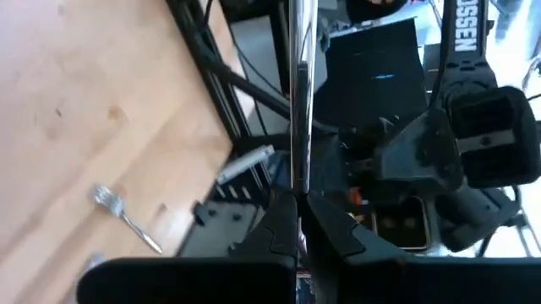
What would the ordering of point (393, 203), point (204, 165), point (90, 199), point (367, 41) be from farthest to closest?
point (367, 41) → point (204, 165) → point (90, 199) → point (393, 203)

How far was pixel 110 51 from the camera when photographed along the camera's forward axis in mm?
374

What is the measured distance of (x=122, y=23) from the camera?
15.46 inches

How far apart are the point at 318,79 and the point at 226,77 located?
2.636 feet

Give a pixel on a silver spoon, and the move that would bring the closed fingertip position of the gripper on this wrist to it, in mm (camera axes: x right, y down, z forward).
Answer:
(298,101), offset (-1, -37, -19)

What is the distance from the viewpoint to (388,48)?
12.767 feet

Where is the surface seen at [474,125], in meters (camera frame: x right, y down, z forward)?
(0.136, -0.020, 0.182)

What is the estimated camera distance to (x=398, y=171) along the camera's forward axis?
0.523ft

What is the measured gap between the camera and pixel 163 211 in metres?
0.468

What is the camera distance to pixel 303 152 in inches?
3.83

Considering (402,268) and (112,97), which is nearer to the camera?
(402,268)

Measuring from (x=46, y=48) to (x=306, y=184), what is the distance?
356 millimetres

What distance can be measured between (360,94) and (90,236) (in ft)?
11.727

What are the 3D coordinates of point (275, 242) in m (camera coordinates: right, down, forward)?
(0.001, 0.021, 0.064)

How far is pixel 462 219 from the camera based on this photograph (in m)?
0.250

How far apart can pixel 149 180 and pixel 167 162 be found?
0.050 m

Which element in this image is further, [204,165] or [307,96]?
[204,165]

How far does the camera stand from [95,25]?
354mm
